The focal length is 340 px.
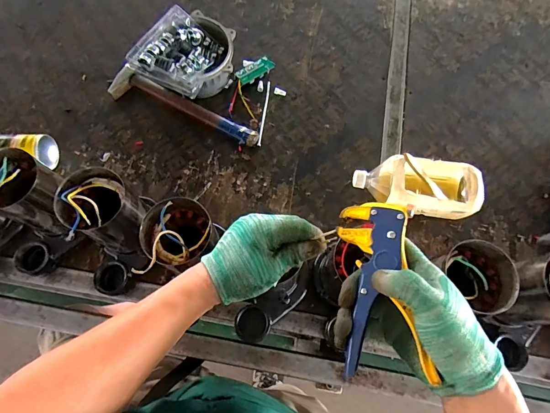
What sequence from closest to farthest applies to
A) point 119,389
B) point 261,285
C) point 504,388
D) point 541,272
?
1. point 504,388
2. point 119,389
3. point 261,285
4. point 541,272

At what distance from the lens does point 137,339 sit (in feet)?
1.02

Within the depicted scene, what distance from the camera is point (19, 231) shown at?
23.37 inches

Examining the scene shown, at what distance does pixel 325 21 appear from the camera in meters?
0.77

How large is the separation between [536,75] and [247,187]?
26.22 inches

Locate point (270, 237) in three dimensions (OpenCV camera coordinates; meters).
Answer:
(-0.005, 0.033, 0.361)

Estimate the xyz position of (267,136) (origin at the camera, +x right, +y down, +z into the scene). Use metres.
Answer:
(-0.014, -0.140, 0.681)

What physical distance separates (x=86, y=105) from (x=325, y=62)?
1.675 ft

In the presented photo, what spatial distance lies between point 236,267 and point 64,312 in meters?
0.40

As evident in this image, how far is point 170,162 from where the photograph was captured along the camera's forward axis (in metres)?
0.66

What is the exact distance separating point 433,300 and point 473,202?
0.35 metres

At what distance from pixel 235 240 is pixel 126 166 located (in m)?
0.40

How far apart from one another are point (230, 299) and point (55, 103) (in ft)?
2.02

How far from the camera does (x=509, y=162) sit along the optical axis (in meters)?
0.65

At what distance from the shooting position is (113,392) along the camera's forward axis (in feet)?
0.98

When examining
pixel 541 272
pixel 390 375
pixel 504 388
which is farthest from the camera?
pixel 390 375

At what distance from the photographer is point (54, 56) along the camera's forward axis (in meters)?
0.74

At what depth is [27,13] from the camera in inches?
30.39

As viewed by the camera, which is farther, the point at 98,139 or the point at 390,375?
the point at 98,139

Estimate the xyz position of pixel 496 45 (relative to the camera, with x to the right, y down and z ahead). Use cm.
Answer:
(48.5, -35.3, 74.4)

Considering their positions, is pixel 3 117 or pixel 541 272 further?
pixel 3 117

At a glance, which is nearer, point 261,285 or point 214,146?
point 261,285

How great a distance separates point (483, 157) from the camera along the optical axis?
65.9cm
